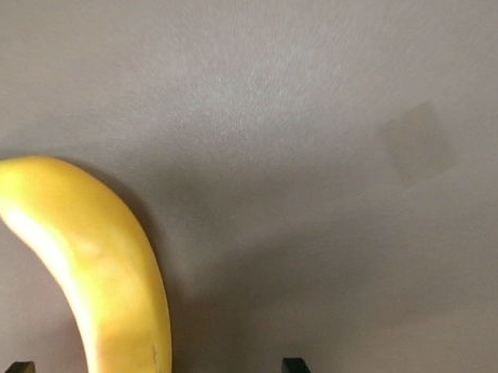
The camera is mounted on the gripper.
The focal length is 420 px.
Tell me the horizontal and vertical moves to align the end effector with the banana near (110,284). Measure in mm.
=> Roughly 20 millimetres left and 34 millimetres up.
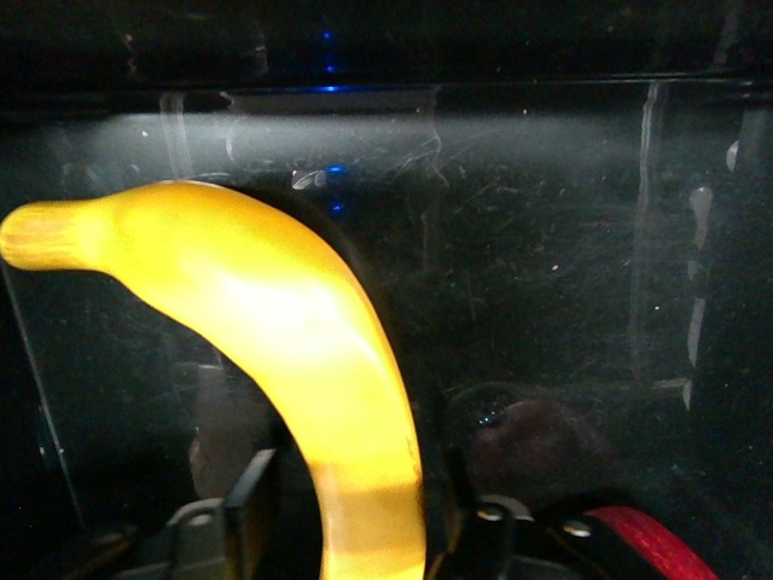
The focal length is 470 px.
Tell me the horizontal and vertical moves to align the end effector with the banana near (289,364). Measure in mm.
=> Roughly 15 millimetres left and 49 millimetres up.
